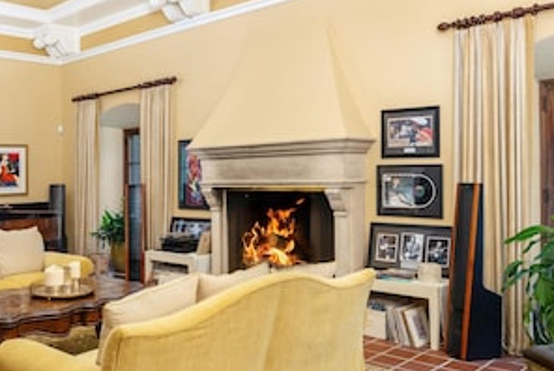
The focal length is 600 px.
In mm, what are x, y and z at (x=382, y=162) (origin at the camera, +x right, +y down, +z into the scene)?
(900, -209, 5619)

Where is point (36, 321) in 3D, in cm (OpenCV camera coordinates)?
(-155, 88, 368)

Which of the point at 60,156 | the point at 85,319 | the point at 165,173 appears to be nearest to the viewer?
the point at 85,319

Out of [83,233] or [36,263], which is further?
[83,233]

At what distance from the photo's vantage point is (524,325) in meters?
4.89

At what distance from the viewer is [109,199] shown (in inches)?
332

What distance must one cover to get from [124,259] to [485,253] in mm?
4534

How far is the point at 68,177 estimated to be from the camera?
8722 millimetres

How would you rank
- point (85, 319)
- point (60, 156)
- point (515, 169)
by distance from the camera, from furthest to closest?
point (60, 156), point (515, 169), point (85, 319)

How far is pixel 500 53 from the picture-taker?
4936 mm

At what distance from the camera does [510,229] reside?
493cm

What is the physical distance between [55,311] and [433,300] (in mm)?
2934

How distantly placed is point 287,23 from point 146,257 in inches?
120

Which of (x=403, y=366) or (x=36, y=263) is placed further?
(x=36, y=263)

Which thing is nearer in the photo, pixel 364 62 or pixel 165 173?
pixel 364 62

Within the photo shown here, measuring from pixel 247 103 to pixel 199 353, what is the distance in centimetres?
387

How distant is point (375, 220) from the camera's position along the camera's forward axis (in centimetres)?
567

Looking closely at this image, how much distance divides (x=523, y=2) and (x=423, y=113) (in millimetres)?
1076

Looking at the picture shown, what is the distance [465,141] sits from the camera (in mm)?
5144

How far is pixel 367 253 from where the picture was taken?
18.6ft

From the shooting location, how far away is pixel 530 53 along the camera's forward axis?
4832mm

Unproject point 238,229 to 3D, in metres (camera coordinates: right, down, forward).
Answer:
(-0.44, 0.47, 6.47)

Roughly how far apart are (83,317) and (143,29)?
462 cm
